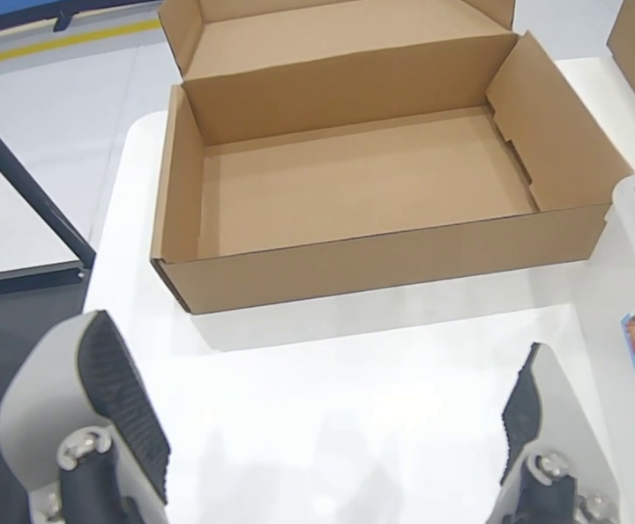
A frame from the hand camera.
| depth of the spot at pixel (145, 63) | 156 centimetres |
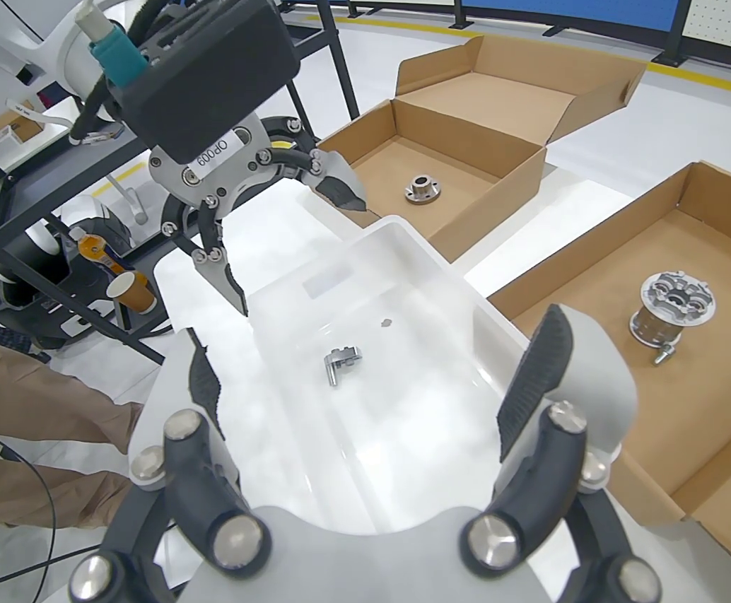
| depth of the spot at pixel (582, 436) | 7 centimetres |
